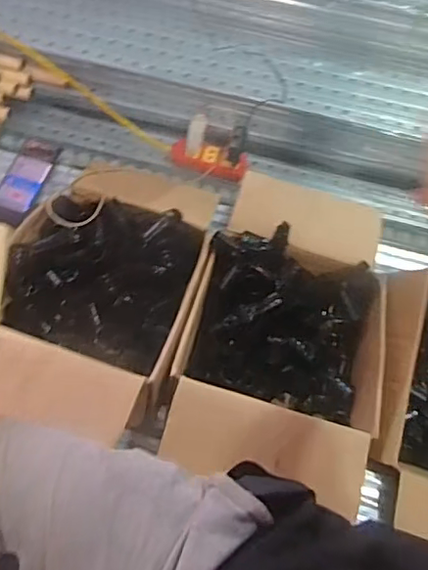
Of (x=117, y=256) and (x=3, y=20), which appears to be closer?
(x=117, y=256)

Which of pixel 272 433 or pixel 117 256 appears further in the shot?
pixel 117 256

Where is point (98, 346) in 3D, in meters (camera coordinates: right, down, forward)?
(-0.189, 0.095, 0.945)

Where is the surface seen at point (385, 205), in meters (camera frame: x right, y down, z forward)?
(0.355, -0.168, 1.174)

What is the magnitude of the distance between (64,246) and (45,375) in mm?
239

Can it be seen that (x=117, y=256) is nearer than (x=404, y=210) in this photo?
Yes

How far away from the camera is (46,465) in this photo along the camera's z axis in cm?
58.8

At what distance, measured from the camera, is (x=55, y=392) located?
2.536 feet

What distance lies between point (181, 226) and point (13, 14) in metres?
0.611

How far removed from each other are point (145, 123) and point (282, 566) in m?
0.869

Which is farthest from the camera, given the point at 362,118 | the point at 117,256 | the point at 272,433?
the point at 362,118

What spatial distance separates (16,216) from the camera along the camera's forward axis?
1.035 meters

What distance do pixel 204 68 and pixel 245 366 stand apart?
579 mm

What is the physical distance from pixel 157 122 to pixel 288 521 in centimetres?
80.3

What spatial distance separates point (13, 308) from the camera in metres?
0.909

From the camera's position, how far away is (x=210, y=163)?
45.30 inches

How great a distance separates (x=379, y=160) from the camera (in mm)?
1151

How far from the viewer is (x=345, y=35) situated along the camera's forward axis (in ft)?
3.496

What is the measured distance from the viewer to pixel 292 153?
1189 mm

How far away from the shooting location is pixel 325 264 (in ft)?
3.181

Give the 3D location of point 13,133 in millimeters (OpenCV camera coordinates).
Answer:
(-441, -333, 1193)

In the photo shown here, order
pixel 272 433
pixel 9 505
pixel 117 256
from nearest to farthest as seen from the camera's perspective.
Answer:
pixel 9 505 → pixel 272 433 → pixel 117 256

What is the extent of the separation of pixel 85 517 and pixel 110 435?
201mm
